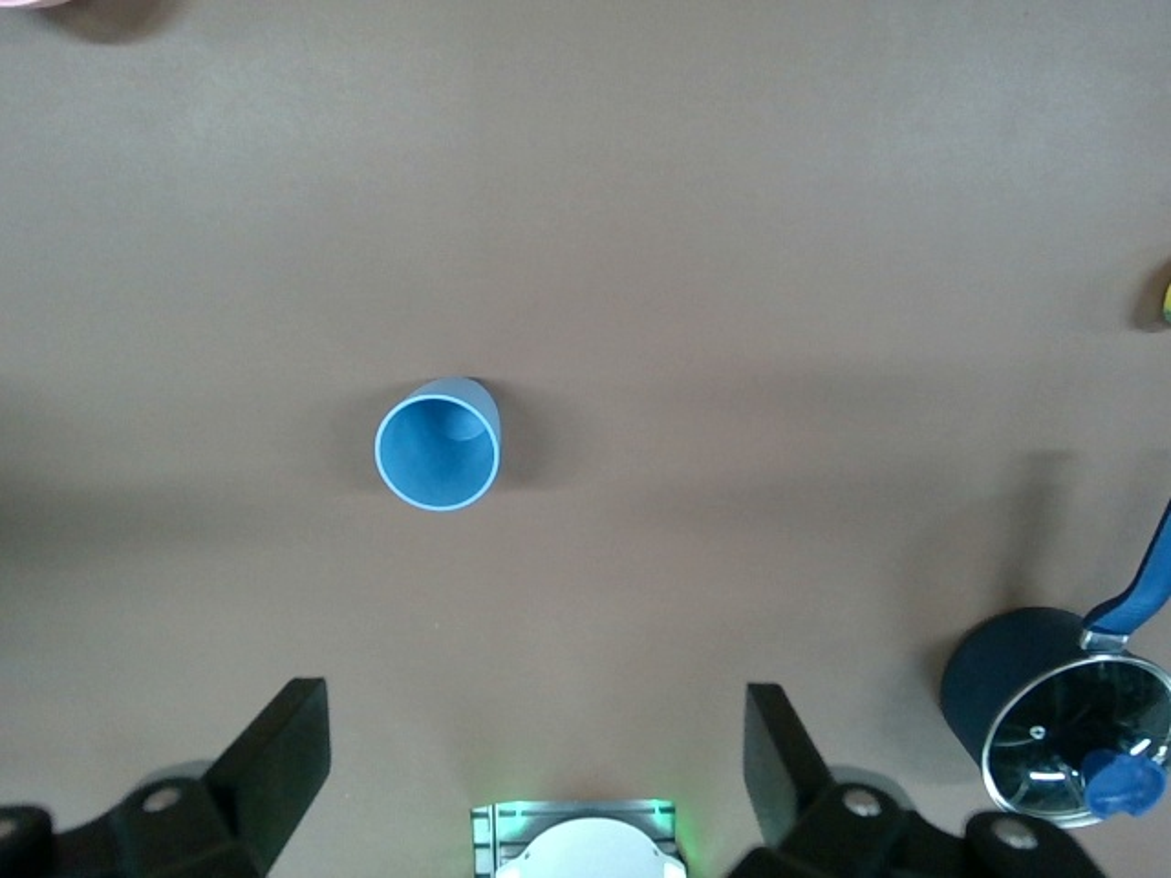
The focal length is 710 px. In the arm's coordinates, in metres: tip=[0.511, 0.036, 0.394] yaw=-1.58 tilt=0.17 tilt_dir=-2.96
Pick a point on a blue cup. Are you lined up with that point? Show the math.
Blue cup: pixel (436, 443)
Spot straight below the gripper: (553, 373)
Offset right in the picture ~ -0.090 m
Offset up in the picture ~ -0.049 m
Picture right, in the arm's axes = (cos(yaw), sin(yaw)) = (cos(-1.58), sin(-1.58)) = (-0.009, -1.000)
Picture up, in the arm's axes = (-sin(yaw), cos(yaw)) = (1.000, -0.009)
Move = offset right * picture right + offset up * picture up = -0.090 * (-0.009, -1.000) + (-0.049) * (1.000, -0.009) = (-0.048, 0.090) m
Goal = tip + move = (0.511, 0.036) + (-0.048, 0.090) = (0.463, 0.126) m
Distance to move = sqrt((-0.048)**2 + 0.090**2) = 0.102 m
Lined up (within 0.02 m)? 0.102 >= 0.02, so no
